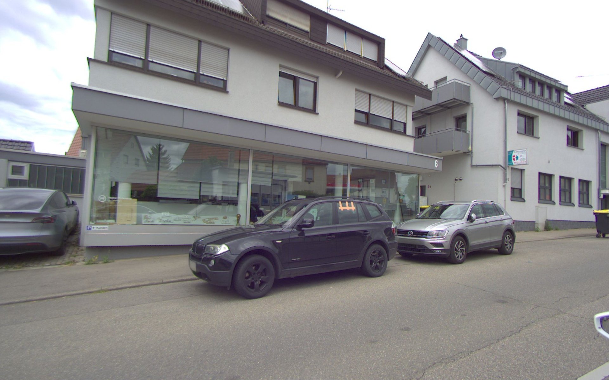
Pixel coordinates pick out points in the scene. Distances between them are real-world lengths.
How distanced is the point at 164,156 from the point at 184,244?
8.38ft

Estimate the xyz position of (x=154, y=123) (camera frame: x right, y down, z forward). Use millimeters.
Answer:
(-3864, -1666, 7911)

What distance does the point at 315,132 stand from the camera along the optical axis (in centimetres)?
1010

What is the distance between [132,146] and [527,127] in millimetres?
21637

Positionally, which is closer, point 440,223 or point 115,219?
point 440,223

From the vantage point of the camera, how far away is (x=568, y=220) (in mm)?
20572

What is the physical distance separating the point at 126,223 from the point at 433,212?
9188 millimetres

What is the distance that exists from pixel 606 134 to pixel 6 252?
34295mm

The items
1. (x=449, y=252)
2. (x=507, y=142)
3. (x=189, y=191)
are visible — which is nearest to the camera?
(x=449, y=252)

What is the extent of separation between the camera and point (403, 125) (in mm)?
14880

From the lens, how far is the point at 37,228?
23.9 feet

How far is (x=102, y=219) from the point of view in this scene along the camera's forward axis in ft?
26.0

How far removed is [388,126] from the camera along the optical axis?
14.1 m

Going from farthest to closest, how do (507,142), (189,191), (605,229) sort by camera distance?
(507,142), (605,229), (189,191)

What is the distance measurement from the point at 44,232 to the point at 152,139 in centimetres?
334

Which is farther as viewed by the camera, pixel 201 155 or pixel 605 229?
pixel 605 229

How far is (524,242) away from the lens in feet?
39.0

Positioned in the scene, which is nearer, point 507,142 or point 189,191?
point 189,191

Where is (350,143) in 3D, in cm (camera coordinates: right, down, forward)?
(154, -163, 1093)

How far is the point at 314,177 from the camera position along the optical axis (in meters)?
20.3

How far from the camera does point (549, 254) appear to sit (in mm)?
8859

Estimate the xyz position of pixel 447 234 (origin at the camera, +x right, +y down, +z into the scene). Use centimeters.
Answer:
(357, 102, 791)

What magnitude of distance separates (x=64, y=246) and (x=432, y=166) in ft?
43.6
